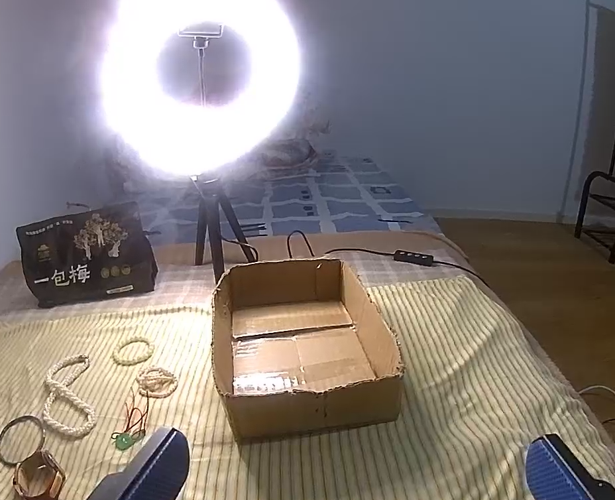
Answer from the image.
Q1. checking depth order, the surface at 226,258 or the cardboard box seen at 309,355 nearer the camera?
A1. Between the cardboard box seen at 309,355 and the surface at 226,258, the nearer to the camera turns out to be the cardboard box seen at 309,355.

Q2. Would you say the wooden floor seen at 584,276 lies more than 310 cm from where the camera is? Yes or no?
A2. No.

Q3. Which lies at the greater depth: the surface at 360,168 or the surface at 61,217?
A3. Of the surface at 360,168 and the surface at 61,217, the camera is farther from the surface at 360,168.

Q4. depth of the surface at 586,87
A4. As far as I can tell, the surface at 586,87 is 172.0 cm from the camera.

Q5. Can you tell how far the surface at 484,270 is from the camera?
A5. The distance between the lens and the surface at 484,270 is 146.7 cm.

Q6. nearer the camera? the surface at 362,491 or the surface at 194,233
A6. Of the surface at 362,491 and the surface at 194,233, the one in front from the camera's view is the surface at 362,491.

